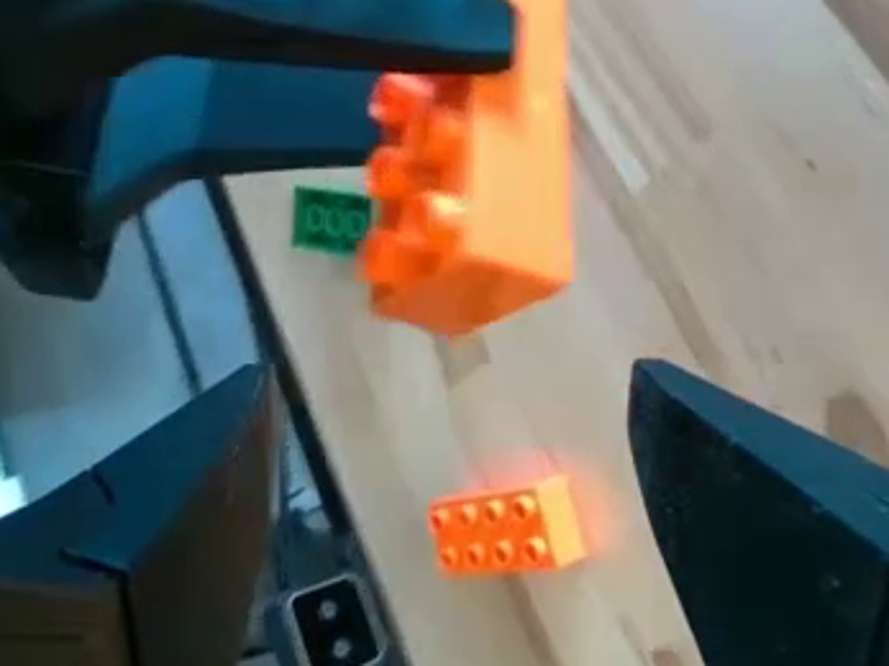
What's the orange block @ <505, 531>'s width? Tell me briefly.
I'd estimate 1.3 inches.
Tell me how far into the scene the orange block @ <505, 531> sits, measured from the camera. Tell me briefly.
13.1 inches, roughly.
